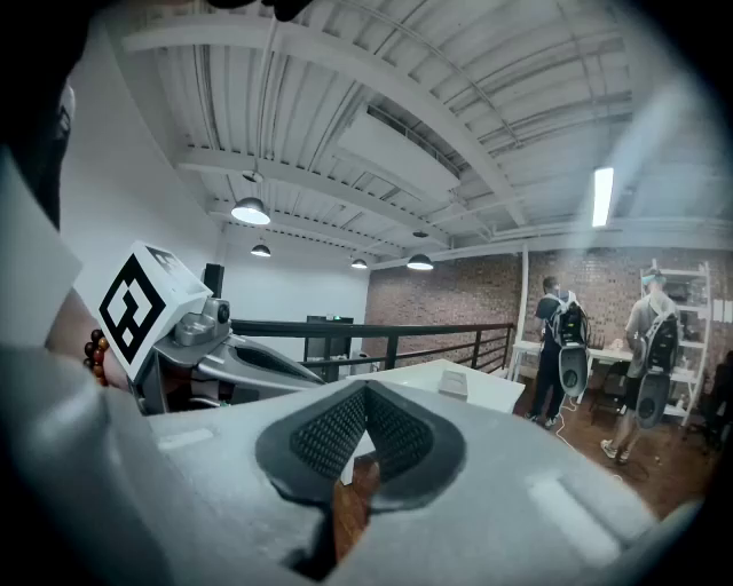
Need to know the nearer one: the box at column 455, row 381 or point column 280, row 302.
the box at column 455, row 381

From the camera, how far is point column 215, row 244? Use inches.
~149.4 inches

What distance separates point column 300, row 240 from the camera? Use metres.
~5.271 metres

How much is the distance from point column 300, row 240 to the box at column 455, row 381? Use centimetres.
~571.7 centimetres

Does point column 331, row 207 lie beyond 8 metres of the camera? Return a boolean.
false

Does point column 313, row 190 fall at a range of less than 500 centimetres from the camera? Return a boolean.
true

